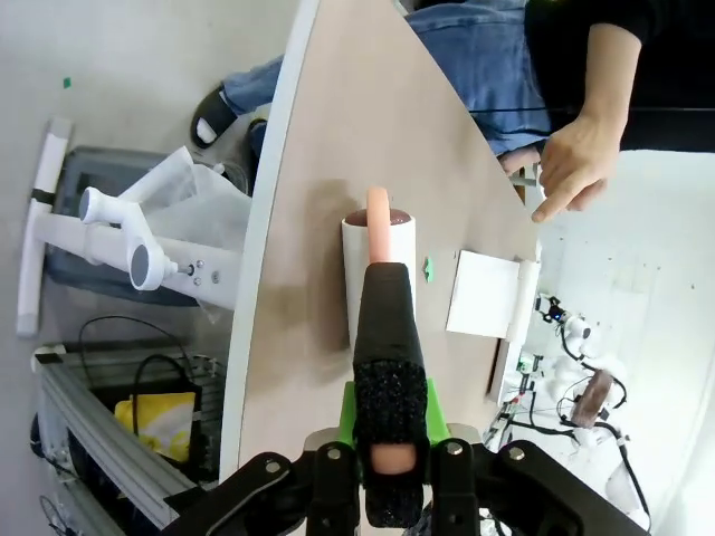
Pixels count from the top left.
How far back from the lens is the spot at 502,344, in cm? About 87 centimetres from the camera.
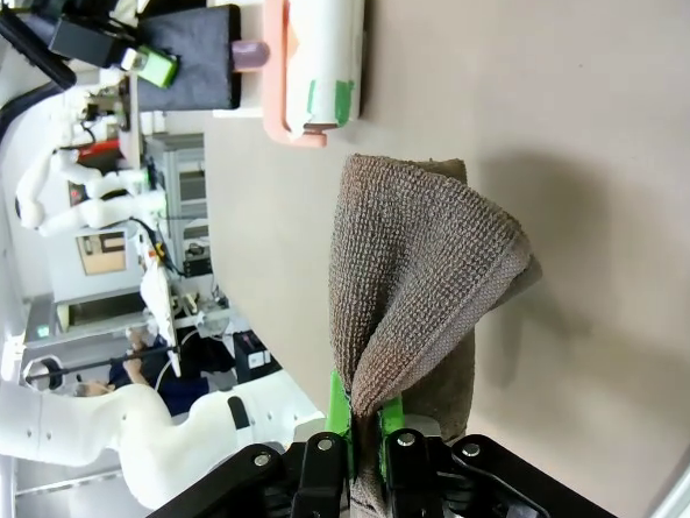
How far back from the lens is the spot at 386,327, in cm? About 11 centimetres from the camera.
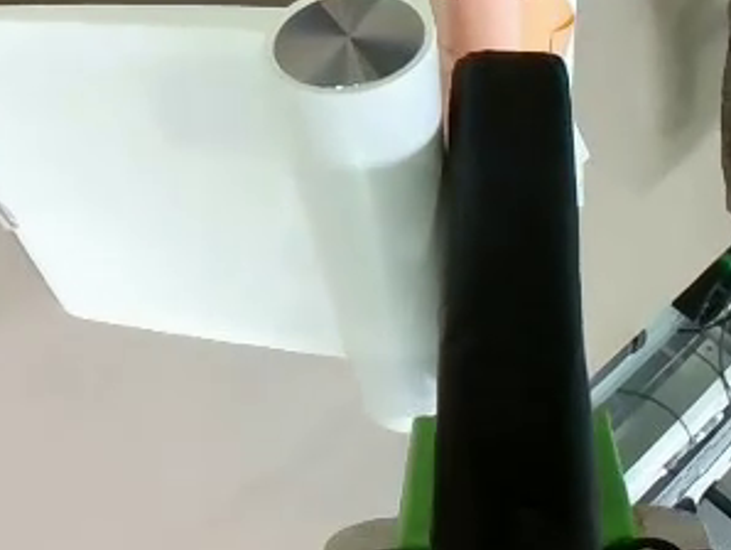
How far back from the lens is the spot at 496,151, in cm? About 13 centimetres from the camera.
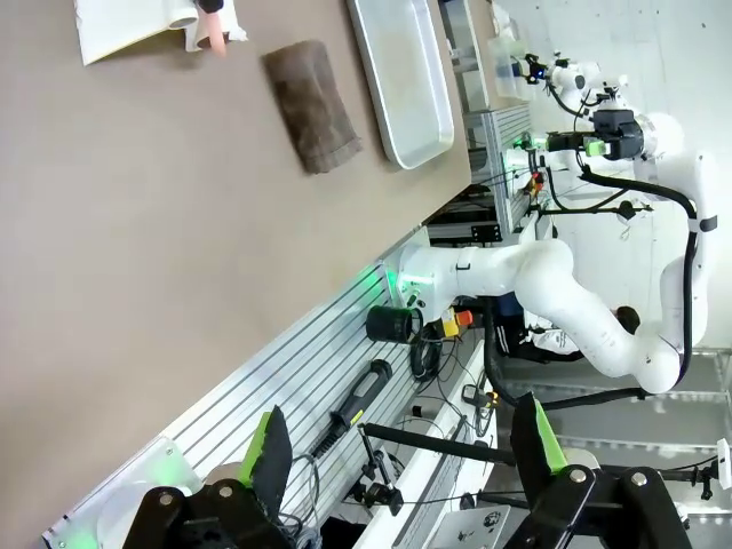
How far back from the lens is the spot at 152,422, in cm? About 34 centimetres from the camera.
